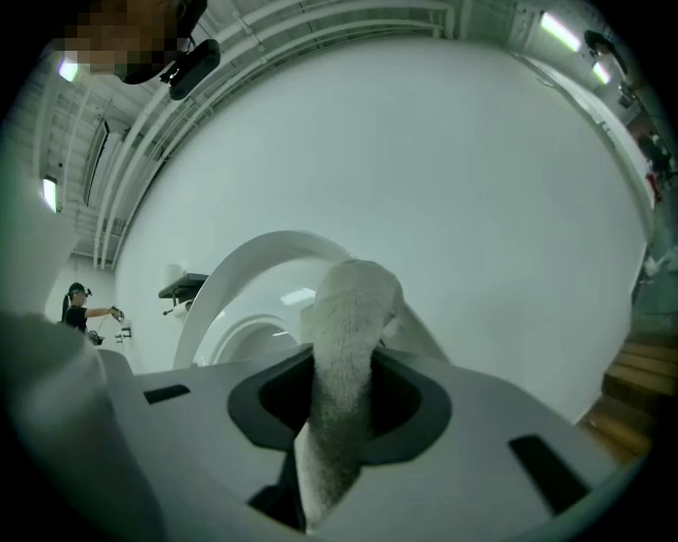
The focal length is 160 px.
In the comparison between the spot at pixel [285, 212] and the spot at pixel [450, 226], the closer to the camera is the spot at pixel [450, 226].
Looking through the camera, the spot at pixel [235, 134] is about 23.3 inches away.
The image puts the spot at pixel [474, 287] at a depth of 10.9 inches.
The camera sees the spot at pixel [482, 313] at a depth of 10.5 inches.
In the real scene, the spot at pixel [450, 226] and the spot at pixel [482, 313] are separated by 7.9 inches, point to point.
The spot at pixel [438, 222] sits 12.2 inches from the camera.
